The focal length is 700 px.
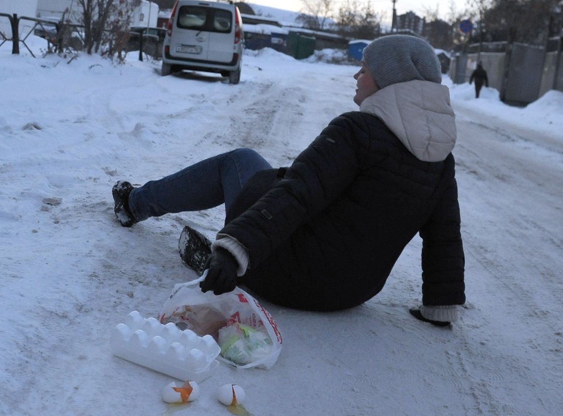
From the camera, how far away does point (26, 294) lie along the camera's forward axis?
2647mm

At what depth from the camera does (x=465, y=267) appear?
4286 millimetres

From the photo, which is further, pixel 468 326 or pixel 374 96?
pixel 468 326

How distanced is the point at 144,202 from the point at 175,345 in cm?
144

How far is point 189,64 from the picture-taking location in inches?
627

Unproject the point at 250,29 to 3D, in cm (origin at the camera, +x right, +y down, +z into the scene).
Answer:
(-271, -1554, 6095)

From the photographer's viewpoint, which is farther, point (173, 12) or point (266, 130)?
point (173, 12)

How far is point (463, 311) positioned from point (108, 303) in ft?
5.72

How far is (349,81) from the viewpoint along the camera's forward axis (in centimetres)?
2344

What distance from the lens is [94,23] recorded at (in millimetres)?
14914

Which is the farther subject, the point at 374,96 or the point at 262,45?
the point at 262,45

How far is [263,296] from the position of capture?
303cm

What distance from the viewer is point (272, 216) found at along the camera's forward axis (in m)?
2.49

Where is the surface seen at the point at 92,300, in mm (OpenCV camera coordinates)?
(-747, 367, 2767)

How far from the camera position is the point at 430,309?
3165 mm

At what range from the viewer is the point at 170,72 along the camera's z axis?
16.2 meters

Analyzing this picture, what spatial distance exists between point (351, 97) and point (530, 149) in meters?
5.36

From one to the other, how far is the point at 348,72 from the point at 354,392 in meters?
32.0

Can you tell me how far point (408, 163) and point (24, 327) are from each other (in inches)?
59.5

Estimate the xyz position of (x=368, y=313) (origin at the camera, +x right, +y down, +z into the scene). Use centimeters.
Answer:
(40, 49, 323)

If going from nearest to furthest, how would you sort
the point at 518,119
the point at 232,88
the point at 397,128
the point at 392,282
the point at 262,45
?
1. the point at 397,128
2. the point at 392,282
3. the point at 232,88
4. the point at 518,119
5. the point at 262,45

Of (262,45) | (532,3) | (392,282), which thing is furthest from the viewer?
(262,45)

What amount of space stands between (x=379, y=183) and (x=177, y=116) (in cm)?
638
